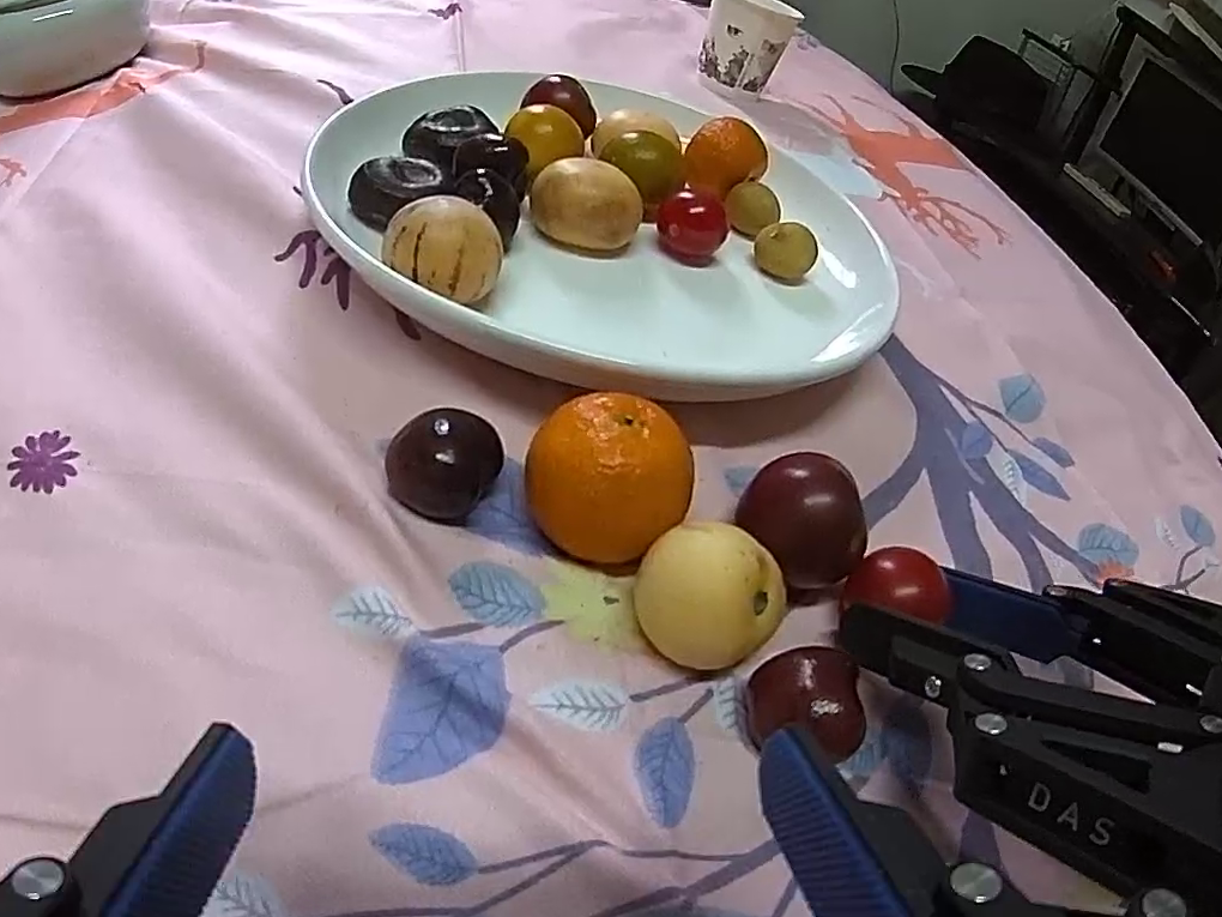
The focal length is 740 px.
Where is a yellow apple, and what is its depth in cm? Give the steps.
Position in the image: (707, 595)
Endpoints: (655, 647), (759, 543)
Span in the image = sqrt((759 - 655)^2 + (647 - 543)^2) = 147 px
True span: about 3.6 cm
Depth = focal length * true span / span in the image = 740 * 3.6 / 147 = 18.1 cm
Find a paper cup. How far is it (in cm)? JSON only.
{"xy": [746, 31], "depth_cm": 42.2}
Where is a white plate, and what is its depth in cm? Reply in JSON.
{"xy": [647, 324], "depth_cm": 26.7}
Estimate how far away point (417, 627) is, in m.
0.185
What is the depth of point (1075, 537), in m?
0.241
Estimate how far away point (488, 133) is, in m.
0.280
